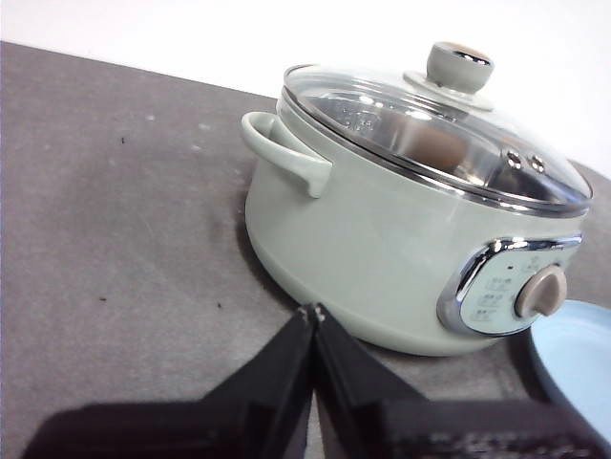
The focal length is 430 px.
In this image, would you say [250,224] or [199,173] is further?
[199,173]

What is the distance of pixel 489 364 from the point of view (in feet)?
1.10

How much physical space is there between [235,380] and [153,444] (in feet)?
0.12

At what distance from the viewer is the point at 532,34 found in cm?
84.0

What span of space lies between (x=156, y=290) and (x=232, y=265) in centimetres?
6.5

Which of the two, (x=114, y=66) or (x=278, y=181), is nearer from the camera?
(x=278, y=181)

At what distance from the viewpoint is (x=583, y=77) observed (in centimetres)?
93.4

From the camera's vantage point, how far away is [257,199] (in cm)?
32.0

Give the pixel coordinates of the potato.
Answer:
(432,146)

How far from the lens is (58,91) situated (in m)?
0.53

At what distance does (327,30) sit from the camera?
2.462ft

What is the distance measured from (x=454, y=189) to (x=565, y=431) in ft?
0.63

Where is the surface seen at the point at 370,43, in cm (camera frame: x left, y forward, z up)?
(-10.5, 78.4, 33.6)

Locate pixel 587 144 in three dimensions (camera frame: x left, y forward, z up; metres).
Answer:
(-0.670, 1.062, 0.208)

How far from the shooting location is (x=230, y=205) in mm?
421

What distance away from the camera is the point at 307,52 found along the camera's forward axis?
0.77m

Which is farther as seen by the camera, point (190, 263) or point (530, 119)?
point (530, 119)

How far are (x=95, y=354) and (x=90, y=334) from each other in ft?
0.05
